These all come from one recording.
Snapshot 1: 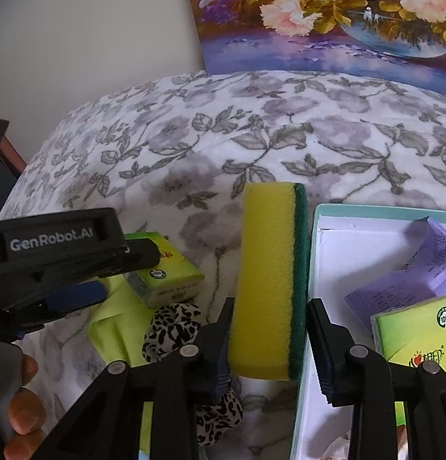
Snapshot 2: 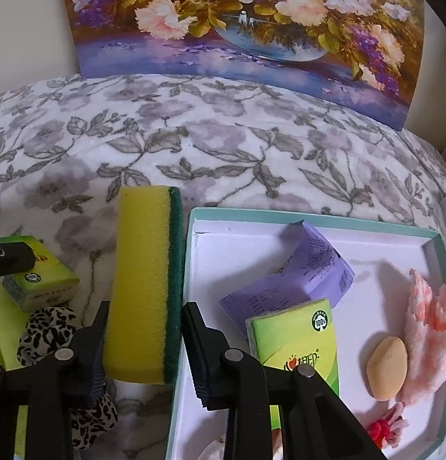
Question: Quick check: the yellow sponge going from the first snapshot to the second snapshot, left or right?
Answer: Left.

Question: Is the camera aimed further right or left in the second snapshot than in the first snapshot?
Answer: Right.

